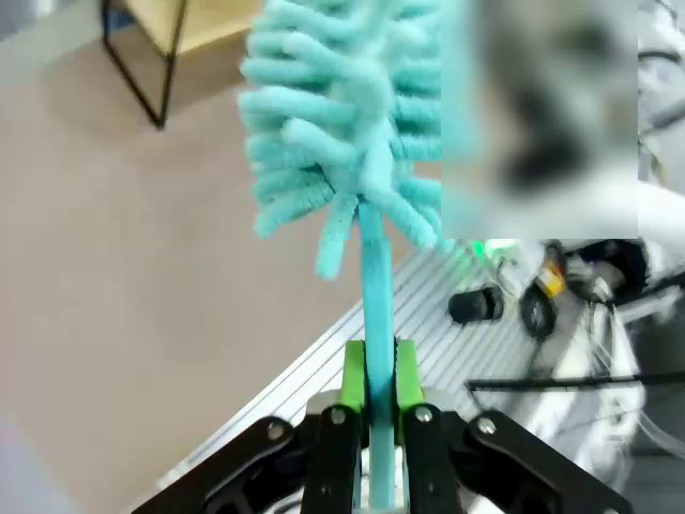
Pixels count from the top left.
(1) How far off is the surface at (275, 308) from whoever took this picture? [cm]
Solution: approximately 53.1cm
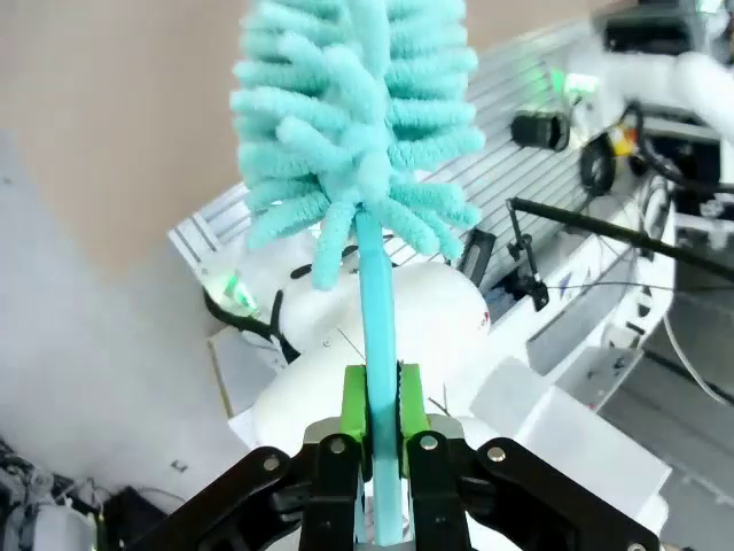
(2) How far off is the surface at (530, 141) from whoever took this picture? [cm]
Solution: approximately 77.0cm
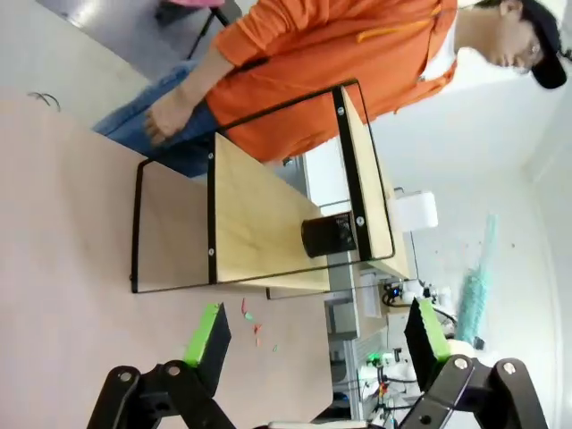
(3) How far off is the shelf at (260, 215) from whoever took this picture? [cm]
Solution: approximately 49.7cm
